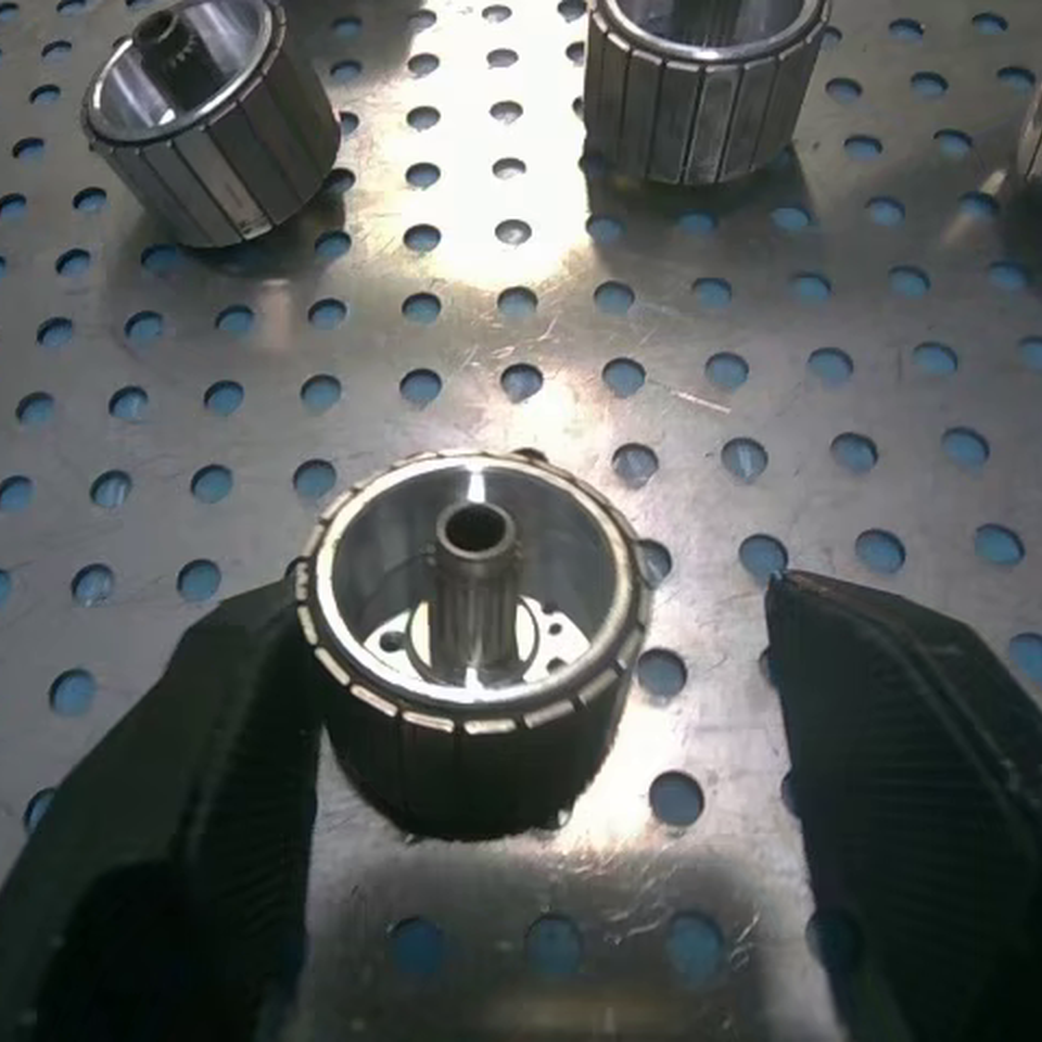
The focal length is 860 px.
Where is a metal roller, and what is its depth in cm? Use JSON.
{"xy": [693, 81], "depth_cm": 13.3}
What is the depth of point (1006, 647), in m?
0.107
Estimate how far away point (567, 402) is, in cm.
13.0
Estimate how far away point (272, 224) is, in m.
0.149
